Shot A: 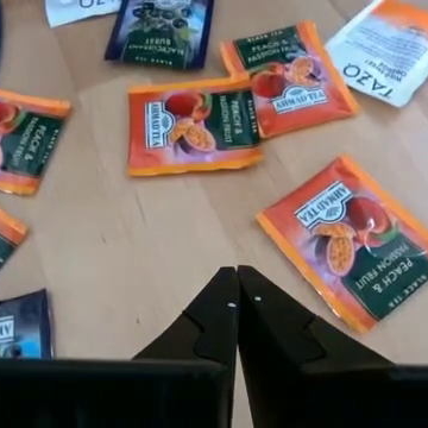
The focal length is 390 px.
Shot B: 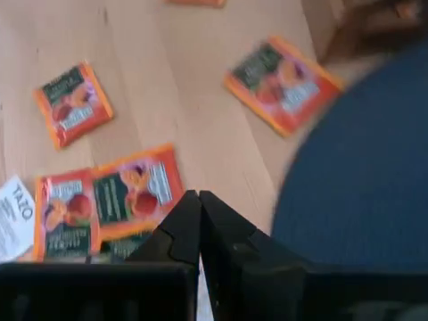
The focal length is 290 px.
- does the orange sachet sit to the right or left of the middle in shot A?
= right
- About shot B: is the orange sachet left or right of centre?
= left
